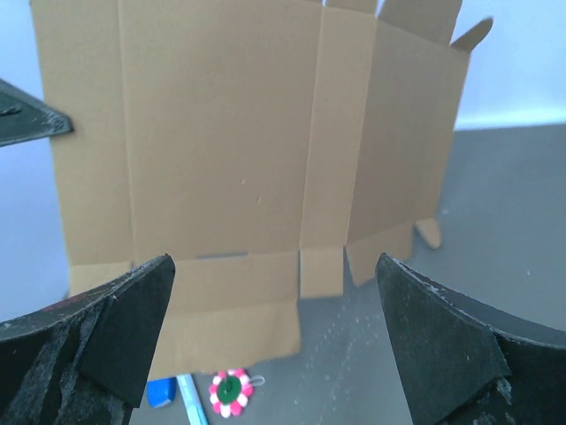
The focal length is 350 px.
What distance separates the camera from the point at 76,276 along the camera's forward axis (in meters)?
0.33

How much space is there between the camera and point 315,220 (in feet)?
1.31

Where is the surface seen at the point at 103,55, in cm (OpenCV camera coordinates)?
(-14.6, -13.0, 27.9)

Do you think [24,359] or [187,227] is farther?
[187,227]

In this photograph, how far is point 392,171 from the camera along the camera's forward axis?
1.448 feet

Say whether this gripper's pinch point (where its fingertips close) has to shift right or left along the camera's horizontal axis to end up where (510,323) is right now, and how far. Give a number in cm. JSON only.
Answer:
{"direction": "right", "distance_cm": 5.7}

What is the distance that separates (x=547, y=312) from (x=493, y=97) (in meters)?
0.41

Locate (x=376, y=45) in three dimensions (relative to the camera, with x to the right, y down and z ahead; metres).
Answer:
(0.095, -0.173, 0.350)

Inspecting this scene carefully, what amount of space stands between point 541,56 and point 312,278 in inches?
21.77

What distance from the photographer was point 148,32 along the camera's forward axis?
0.932 feet

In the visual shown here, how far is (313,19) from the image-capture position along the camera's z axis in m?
0.32

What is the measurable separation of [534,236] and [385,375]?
30.8 centimetres

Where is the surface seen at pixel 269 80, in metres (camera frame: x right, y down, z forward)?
(-0.013, -0.128, 0.327)

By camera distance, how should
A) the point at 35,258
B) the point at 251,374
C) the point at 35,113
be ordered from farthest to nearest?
the point at 35,258
the point at 251,374
the point at 35,113

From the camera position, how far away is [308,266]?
1.344 ft

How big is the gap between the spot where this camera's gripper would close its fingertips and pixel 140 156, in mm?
220

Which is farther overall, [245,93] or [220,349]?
[220,349]

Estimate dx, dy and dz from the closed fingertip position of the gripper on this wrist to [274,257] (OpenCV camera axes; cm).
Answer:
(-0.6, 2.7, 24.5)

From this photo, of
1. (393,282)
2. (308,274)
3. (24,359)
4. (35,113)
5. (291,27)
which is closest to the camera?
(24,359)

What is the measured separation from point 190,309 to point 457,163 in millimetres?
555

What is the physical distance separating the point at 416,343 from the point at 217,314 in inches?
11.96

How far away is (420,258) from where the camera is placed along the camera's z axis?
564 millimetres

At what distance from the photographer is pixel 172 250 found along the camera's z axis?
1.161ft

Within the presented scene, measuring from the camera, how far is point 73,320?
0.08 metres

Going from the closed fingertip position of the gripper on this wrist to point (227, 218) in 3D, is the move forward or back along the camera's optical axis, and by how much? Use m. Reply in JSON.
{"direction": "forward", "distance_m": 0.212}

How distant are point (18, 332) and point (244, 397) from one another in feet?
1.69

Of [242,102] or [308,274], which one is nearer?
[242,102]
